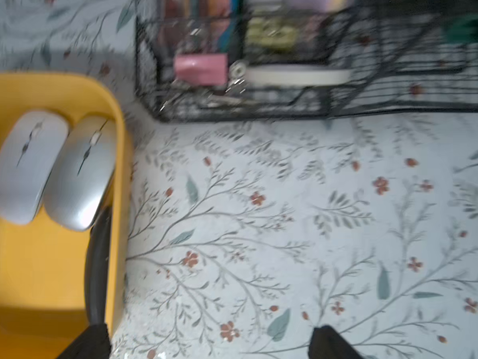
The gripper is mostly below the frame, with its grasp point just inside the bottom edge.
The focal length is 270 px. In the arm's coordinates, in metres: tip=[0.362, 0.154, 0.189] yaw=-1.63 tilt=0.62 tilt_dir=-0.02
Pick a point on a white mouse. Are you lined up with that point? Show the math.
White mouse: pixel (28, 153)
Going straight down, the gripper lands at: (218, 268)
Offset right in the image ≈ -0.186 m
Offset up in the image ≈ 0.102 m
Image right, in the arm's axes = (cos(yaw), sin(yaw)) = (cos(-1.63), sin(-1.63)) = (-0.059, -0.998)
Image up, in the arm's axes = (-sin(yaw), cos(yaw)) = (0.998, -0.059)
Move = offset right · image right + offset up · image up = -0.186 · (-0.059, -0.998) + 0.102 · (0.998, -0.059) = (0.113, 0.180) m
Goal = tip + move = (0.362, 0.154) + (0.113, 0.180) = (0.475, 0.334) m
Distance to move = √(0.113² + 0.180²) = 0.213 m
Lined up (within 0.02 m)? 0.213 ≥ 0.02, so no
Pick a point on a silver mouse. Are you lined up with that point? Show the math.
Silver mouse: pixel (84, 166)
Going straight down, the gripper lands at: (218, 268)
Offset right in the image ≈ -0.131 m
Offset up in the image ≈ 0.090 m
Image right, in the arm's axes = (cos(yaw), sin(yaw)) = (cos(-1.63), sin(-1.63)) = (-0.059, -0.998)
Image up, in the arm's axes = (-sin(yaw), cos(yaw)) = (0.998, -0.059)
Move = offset right · image right + offset up · image up = -0.131 · (-0.059, -0.998) + 0.090 · (0.998, -0.059) = (0.098, 0.125) m
Goal = tip + move = (0.362, 0.154) + (0.098, 0.125) = (0.460, 0.279) m
Distance to move = √(0.098² + 0.125²) = 0.159 m
Lined up (within 0.02 m)? 0.159 ≥ 0.02, so no
